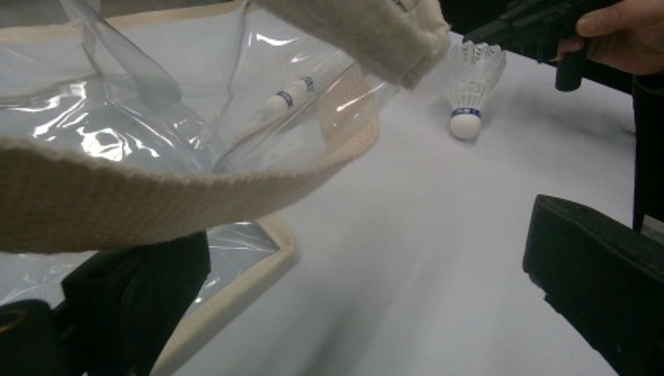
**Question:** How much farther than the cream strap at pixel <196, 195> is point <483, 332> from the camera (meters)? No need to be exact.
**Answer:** 0.12 meters

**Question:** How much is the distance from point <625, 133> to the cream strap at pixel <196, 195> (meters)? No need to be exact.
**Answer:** 0.49 meters

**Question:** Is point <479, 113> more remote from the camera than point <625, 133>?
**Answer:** nope

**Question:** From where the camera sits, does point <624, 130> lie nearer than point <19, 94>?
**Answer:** nope

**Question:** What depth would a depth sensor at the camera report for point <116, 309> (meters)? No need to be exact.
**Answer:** 0.06 meters

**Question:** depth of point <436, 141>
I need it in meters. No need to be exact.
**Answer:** 0.30 meters

